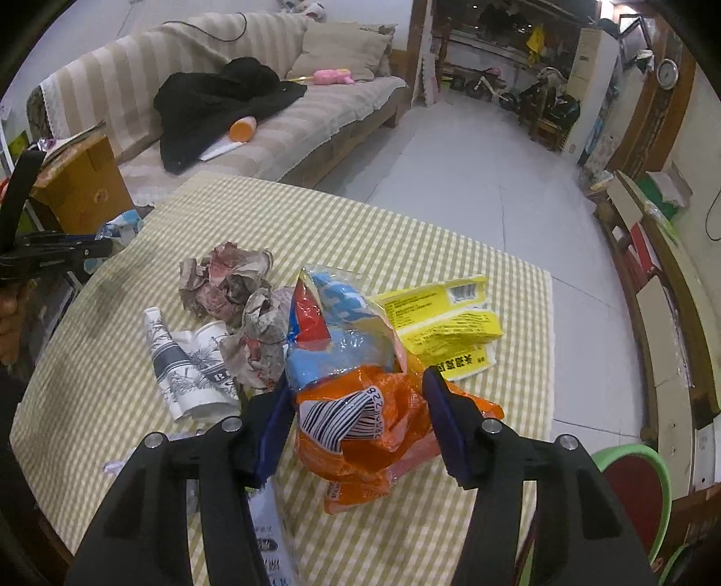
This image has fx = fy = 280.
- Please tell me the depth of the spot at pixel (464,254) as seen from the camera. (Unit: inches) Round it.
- The spot at pixel (464,254) sits about 12 in away.
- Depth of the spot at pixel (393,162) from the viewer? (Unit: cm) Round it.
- Around 131 cm.
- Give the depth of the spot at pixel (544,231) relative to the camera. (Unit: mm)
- It's 1120 mm away.
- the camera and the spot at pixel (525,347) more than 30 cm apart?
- No.
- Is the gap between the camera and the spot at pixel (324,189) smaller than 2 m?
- Yes.
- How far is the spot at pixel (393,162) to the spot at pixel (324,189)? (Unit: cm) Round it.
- I'd say 45 cm.
